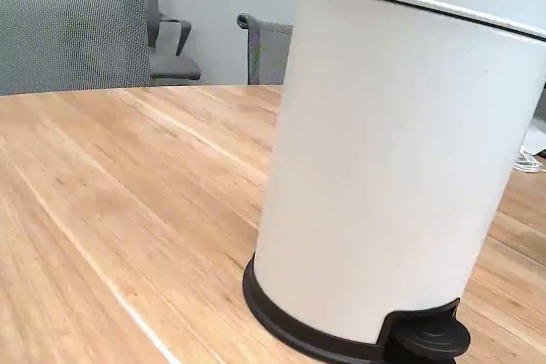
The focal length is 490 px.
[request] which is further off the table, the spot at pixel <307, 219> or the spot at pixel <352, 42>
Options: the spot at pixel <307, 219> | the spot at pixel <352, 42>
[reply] the spot at pixel <352, 42>
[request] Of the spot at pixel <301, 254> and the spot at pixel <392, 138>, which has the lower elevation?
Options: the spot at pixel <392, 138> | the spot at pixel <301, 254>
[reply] the spot at pixel <301, 254>
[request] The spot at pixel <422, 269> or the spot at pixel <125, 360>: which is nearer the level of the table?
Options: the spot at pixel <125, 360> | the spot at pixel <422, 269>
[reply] the spot at pixel <125, 360>
